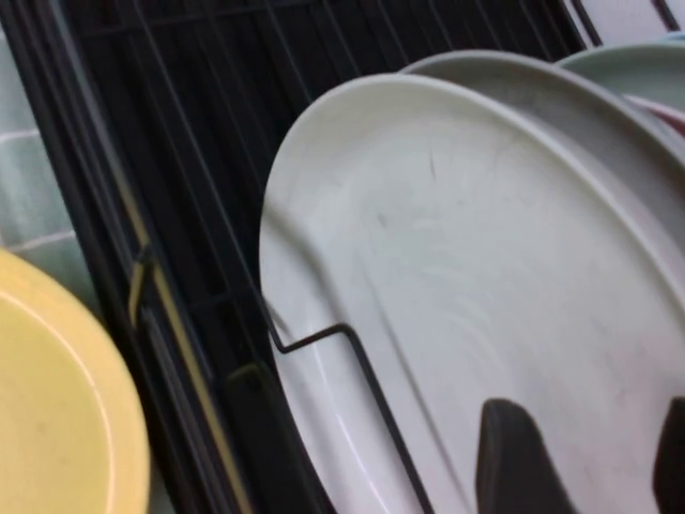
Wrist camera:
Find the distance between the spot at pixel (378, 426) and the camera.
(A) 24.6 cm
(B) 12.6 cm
A
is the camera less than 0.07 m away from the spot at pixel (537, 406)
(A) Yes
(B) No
B
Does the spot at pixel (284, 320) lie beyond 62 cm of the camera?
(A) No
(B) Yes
A
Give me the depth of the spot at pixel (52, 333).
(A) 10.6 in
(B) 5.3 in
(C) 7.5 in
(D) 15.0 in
A
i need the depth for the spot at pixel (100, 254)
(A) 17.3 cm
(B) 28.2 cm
B
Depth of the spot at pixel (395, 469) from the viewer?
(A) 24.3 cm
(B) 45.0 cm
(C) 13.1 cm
A
